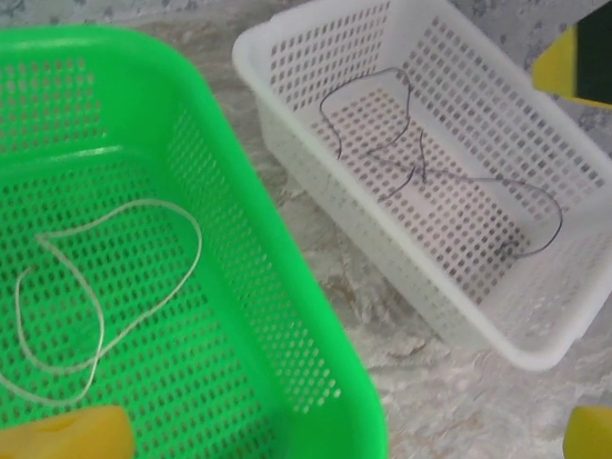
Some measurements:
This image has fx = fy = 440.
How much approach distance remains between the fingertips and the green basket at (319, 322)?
16.3 cm
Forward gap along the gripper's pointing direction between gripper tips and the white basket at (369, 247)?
29.0 cm
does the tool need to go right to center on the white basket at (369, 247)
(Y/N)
Y
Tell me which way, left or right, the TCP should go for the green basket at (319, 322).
left
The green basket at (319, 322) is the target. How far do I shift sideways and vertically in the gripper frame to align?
left 1.7 cm and down 7.7 cm
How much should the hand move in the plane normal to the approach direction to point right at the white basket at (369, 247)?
right 2.1 cm and down 8.0 cm
